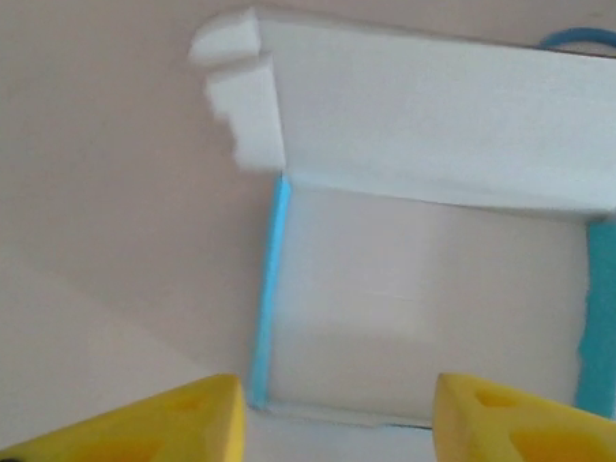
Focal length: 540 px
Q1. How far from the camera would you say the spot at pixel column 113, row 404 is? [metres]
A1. 0.318 metres, roughly.

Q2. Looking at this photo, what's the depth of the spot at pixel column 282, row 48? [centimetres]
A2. Roughly 20.3 centimetres.

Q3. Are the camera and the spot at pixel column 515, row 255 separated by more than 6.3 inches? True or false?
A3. True.

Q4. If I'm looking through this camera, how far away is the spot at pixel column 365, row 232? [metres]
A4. 0.344 metres, roughly.

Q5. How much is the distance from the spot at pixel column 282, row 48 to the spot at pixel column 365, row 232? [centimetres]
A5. It's about 16.5 centimetres.

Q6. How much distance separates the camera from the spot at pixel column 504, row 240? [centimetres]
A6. That's 34.3 centimetres.

